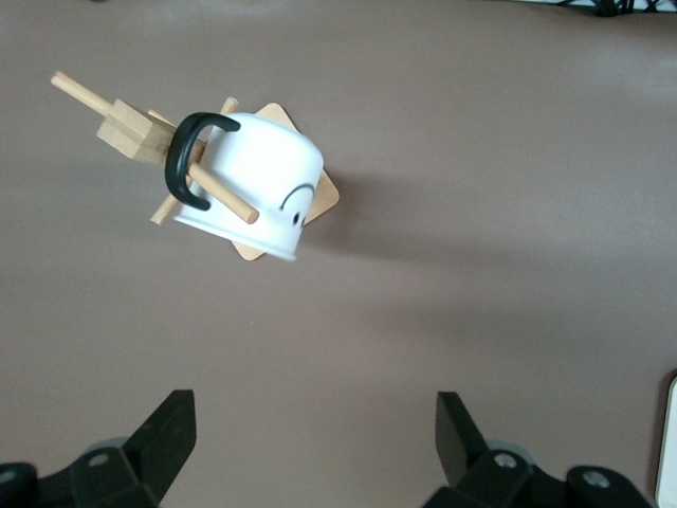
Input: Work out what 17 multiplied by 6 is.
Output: 17 multiplied by 6 is 102.
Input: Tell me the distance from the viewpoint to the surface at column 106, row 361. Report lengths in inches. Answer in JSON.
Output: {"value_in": 23.8}
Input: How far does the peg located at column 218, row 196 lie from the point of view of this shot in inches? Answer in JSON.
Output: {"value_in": 9.7}
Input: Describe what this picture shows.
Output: A white mug with a simple face drawn on it hangs by its handle on a wooden rack with pegs, on a plain greyish-brown surface, with two black gripper parts at the bottom edge.
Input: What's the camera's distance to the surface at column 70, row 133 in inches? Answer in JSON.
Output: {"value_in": 22.9}
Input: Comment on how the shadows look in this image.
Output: Soft and diffuse
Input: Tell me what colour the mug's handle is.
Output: The mug's handle is black.
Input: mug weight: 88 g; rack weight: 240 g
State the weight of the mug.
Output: 88 g
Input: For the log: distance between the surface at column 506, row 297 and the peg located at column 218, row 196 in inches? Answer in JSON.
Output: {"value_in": 17.7}
